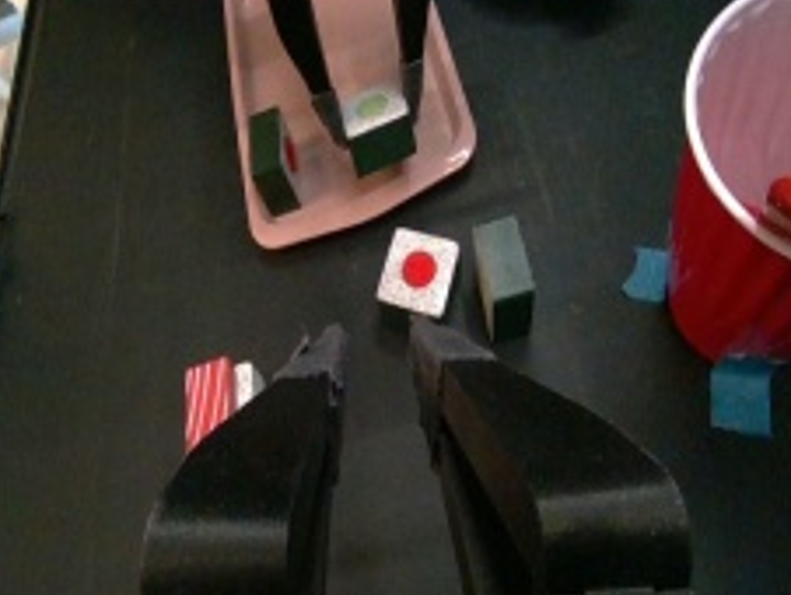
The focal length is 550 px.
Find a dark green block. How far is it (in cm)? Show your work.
Position in the image: (502, 257)
Edges: (482, 283), (530, 274)
Size in pixels = sqrt((530 - 482)**2 + (283 - 274)**2) = 49 px
True size ~ 2.4 cm
Depth = focal length * true size / size in pixels = 550 * 2.4 / 49 = 26.9 cm
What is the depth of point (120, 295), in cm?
38.7
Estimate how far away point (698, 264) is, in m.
0.238
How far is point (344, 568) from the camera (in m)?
0.284
